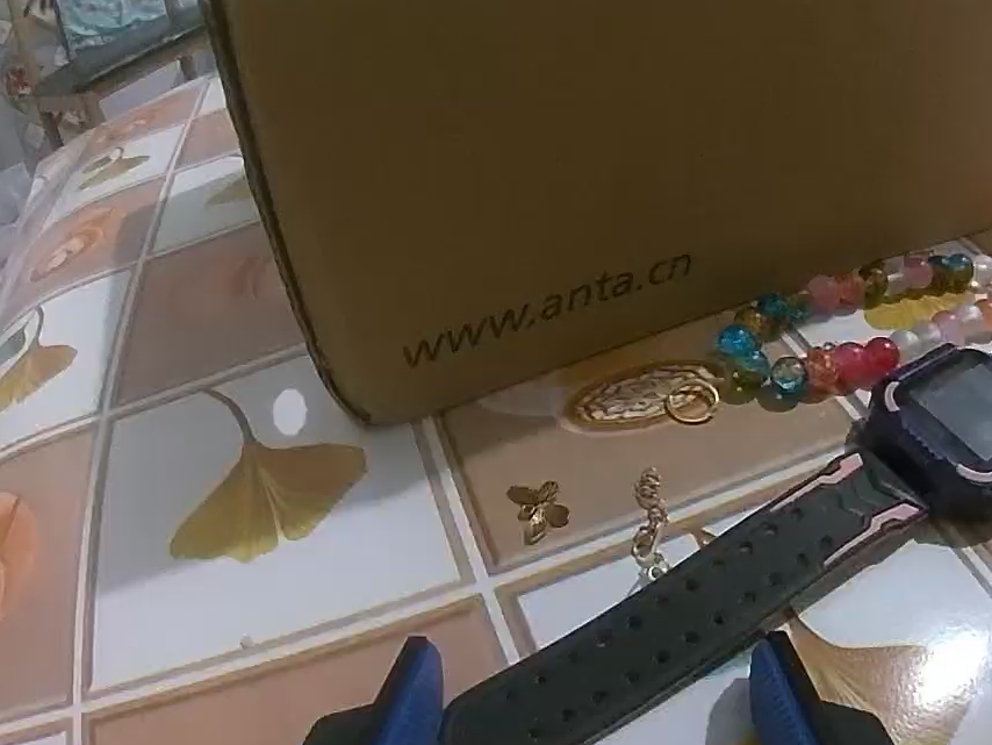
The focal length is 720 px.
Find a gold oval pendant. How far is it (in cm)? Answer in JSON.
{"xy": [646, 401], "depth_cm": 17.3}
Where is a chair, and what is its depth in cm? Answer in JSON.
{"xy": [122, 55], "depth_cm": 84.4}
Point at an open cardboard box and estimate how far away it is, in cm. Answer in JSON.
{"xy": [651, 144], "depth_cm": 14.4}
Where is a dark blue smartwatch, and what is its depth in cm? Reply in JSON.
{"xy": [964, 423], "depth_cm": 14.5}
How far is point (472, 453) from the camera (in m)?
0.163
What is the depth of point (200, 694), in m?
0.122
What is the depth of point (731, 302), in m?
0.190
